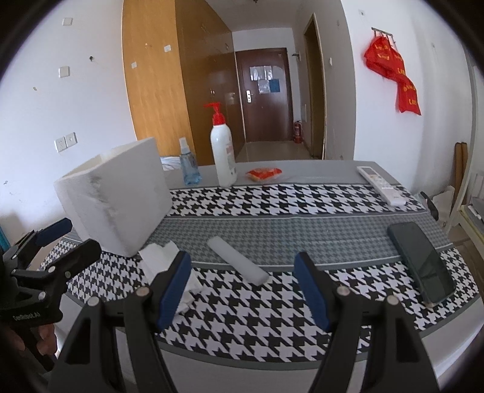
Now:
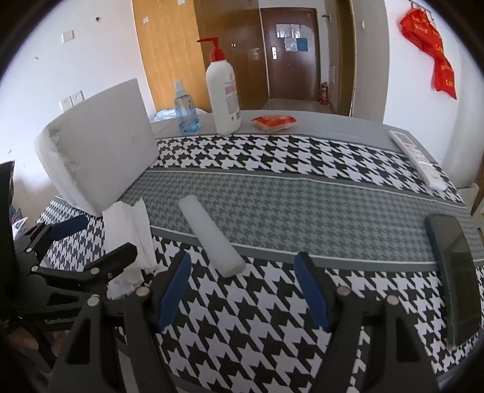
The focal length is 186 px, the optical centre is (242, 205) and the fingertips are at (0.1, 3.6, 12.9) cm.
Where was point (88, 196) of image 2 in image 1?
[123, 239]
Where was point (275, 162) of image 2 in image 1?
[272, 207]
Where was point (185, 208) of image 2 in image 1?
[214, 246]
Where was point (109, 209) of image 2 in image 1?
[145, 250]
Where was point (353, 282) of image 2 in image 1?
[339, 276]
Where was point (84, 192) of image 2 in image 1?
[119, 235]
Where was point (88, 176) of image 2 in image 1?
[123, 220]
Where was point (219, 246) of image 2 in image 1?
[249, 267]
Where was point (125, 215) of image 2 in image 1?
[163, 255]
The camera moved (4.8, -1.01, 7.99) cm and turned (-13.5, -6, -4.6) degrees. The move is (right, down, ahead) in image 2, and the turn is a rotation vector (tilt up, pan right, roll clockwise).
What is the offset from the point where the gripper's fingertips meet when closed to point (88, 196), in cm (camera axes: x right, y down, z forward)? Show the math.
Same point in image 1: (123, 239)
Lens distortion: too large to triangulate
Depth by eye ≈ 18.8 cm
Right of the camera ≈ -20.9 cm
Down from the camera ≈ -1.2 cm
From the fingertips = (right, down, depth) − fingertips = (-20.9, -1.2, 18.8) − (0.1, 3.6, 12.9) = (-21.0, -4.8, 5.9) cm
Would closing now pinch that exact spot? no
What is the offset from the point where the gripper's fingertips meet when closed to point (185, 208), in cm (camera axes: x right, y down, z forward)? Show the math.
Same point in image 1: (214, 246)
Lens distortion: small
Corrected for the turn = (214, 246) rotated by (13.5, 6, 4.6) degrees = (233, 200)
Shift in x = 233 − 185 = 48 px
Pixels from centre = 233 − 242 = -9 px
Depth = (focal length × move right − pixels from centre × move ahead) ÷ shift = (186 × 4.8 − (-9) × 7.99) ÷ 48 = (892.8 − (-71.91)) ÷ 48 = 964.71 ÷ 48 = 20.1 cm
Right of the camera ≈ -6.4 cm
Down from the camera ≈ 0.3 cm
From the fingertips = (right, down, depth) − fingertips = (-6.4, 0.3, 20.1) − (0.1, 3.6, 12.9) = (-6.5, -3.3, 7.2) cm
Would closing now pinch that exact spot? no
